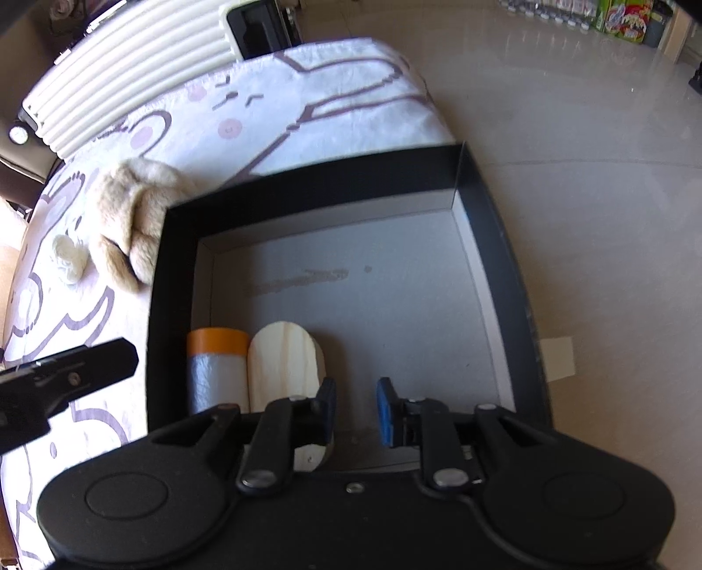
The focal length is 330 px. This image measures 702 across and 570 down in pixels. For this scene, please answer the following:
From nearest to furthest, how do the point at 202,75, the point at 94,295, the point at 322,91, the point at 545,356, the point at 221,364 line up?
the point at 221,364
the point at 545,356
the point at 94,295
the point at 322,91
the point at 202,75

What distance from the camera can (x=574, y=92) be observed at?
516 millimetres

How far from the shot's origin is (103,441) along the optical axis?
0.695ft

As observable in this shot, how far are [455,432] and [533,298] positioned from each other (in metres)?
0.371

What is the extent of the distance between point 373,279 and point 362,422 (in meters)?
0.095

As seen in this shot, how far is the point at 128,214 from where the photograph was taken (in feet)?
0.677

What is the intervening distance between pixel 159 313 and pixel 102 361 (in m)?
0.064

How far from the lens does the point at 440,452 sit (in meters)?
0.066

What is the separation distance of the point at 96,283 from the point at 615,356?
25.33 inches

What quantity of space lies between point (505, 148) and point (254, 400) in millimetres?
533

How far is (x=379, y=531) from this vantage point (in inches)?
1.73

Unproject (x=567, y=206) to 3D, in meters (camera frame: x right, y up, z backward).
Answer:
(0.329, 0.153, -0.419)

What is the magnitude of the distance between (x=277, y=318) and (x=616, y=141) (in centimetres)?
73.2

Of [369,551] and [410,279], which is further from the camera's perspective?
[410,279]

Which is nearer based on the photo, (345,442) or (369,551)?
(369,551)

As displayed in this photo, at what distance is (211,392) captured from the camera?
17.2 cm

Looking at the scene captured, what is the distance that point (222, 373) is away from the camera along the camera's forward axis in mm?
177

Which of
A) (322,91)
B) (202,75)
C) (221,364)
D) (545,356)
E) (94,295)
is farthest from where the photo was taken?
(202,75)

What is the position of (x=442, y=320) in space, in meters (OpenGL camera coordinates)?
(0.055, -0.010, -0.209)

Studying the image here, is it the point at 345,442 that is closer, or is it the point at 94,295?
the point at 345,442

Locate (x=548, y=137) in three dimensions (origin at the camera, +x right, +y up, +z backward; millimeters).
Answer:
(353, 311, -472)

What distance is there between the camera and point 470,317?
20.6 cm

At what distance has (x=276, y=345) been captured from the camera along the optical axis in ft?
0.631
